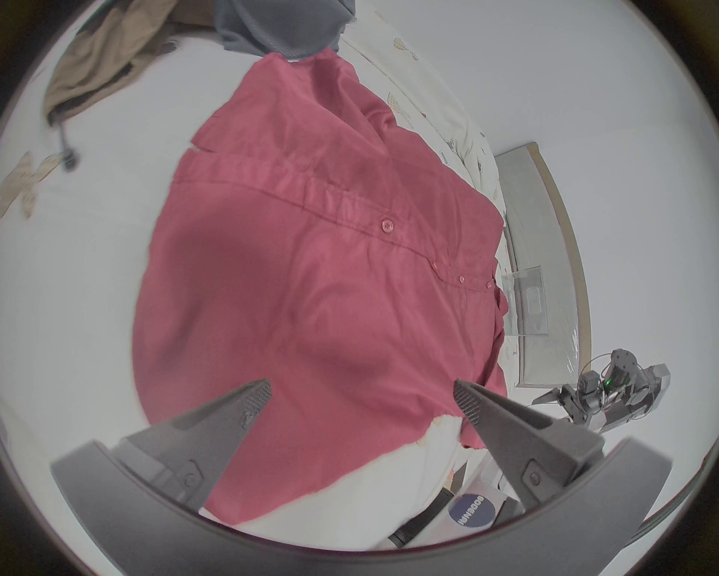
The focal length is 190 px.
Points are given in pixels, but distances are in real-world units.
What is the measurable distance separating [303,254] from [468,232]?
0.963 ft

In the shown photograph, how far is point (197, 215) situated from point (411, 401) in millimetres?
234

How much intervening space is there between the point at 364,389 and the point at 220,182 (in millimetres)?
179

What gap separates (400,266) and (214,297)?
0.157 meters

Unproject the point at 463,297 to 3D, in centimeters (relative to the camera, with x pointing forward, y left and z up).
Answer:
(30.7, -17.8, -1.6)

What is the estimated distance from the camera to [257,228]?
0.109m

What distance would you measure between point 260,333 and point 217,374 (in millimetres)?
33

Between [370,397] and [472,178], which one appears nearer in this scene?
[370,397]

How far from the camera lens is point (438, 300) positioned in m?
0.239

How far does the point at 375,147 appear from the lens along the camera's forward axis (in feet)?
0.556

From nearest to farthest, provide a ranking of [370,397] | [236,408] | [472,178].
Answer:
[236,408] → [370,397] → [472,178]

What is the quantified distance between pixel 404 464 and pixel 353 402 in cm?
13.2

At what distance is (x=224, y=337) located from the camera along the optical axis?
0.088 meters

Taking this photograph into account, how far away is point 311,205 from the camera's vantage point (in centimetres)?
13.1

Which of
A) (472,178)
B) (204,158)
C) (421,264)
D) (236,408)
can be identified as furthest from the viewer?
(472,178)

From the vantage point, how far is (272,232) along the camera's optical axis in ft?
0.378

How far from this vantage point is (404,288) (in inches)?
7.54

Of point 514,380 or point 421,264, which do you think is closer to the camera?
point 421,264

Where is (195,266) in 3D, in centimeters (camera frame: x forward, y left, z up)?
(8.1, 8.4, 1.1)

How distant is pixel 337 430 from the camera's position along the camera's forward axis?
0.402ft

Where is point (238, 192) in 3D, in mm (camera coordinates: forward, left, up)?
(100, 75, 59)

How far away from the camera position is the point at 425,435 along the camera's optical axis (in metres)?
0.203

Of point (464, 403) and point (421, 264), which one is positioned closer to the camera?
point (464, 403)
